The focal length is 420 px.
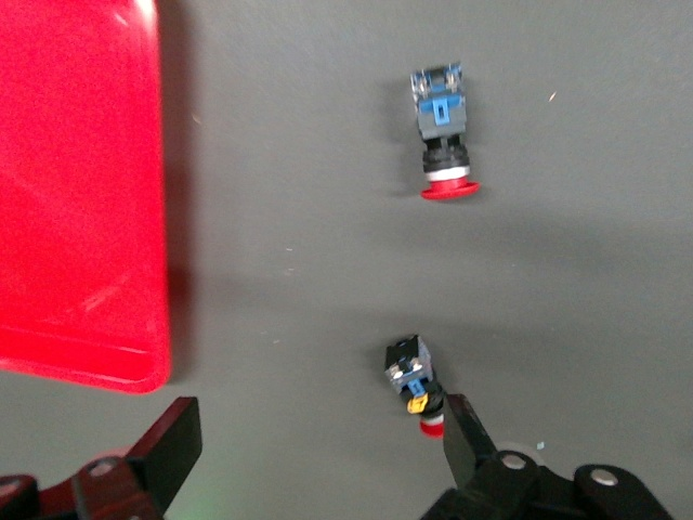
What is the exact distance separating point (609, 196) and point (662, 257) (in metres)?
0.062

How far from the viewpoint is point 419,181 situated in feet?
0.986

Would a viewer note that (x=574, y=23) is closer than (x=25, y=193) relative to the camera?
Yes

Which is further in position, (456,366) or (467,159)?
(456,366)

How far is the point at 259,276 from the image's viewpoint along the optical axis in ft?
1.121

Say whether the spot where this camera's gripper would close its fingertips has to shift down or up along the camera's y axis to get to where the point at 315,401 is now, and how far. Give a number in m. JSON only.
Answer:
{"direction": "down", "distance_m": 0.062}

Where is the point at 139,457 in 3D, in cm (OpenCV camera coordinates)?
(-5.8, 5.3, 11.4)

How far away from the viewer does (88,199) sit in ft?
1.090

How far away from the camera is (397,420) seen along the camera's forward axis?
1.240 feet

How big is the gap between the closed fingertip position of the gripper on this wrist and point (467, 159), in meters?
0.188

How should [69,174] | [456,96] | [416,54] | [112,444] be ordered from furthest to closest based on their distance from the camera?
[112,444]
[69,174]
[416,54]
[456,96]

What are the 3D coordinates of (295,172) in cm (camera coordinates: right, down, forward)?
(-4.0, -6.7, 30.8)

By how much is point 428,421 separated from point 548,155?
219mm

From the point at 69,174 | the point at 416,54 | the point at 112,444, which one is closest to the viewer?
the point at 416,54

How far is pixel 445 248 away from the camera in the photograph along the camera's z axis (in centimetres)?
31.6

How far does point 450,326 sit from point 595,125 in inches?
6.89

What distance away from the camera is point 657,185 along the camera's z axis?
11.11 inches

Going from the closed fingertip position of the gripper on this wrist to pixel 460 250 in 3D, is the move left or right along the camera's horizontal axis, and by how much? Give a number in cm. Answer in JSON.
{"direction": "right", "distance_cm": 9.4}

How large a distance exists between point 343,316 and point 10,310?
1.016 feet

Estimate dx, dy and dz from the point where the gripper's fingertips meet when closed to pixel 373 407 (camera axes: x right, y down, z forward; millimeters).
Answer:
(31, 66, 212)

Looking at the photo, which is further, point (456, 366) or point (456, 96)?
point (456, 366)

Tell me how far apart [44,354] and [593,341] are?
47.1cm

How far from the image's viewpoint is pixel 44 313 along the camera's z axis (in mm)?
379

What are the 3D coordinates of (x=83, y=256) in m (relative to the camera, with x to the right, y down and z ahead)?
(-0.225, -0.007, 0.352)

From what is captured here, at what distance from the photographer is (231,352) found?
1.219 ft

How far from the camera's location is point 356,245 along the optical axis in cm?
32.3

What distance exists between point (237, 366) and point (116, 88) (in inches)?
9.49
